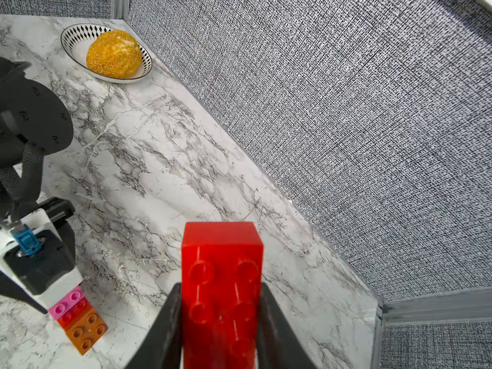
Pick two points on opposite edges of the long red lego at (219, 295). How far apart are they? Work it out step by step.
Real size ~ 3.0 cm
Opposite edges: (182, 295), (259, 295)
Apparent size = 259 - 182 = 77 px
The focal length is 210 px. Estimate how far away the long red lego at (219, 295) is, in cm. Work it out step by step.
Distance from the camera = focal length * real size / apparent size = 210 * 3.0 / 77 = 8.2 cm
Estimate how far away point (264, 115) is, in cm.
56.0
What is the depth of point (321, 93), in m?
0.465
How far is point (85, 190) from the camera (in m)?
0.374
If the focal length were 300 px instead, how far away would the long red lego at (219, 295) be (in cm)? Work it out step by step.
Distance from the camera = focal length * real size / apparent size = 300 * 3.0 / 77 = 11.7 cm
